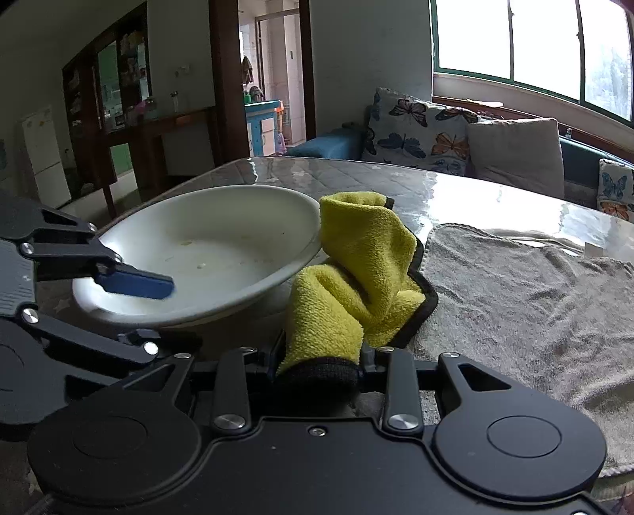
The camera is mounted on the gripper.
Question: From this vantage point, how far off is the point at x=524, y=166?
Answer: 1.2 m.

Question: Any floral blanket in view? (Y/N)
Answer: N.

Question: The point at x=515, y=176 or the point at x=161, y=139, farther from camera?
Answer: The point at x=161, y=139.

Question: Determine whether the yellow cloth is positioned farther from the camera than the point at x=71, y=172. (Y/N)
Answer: N.

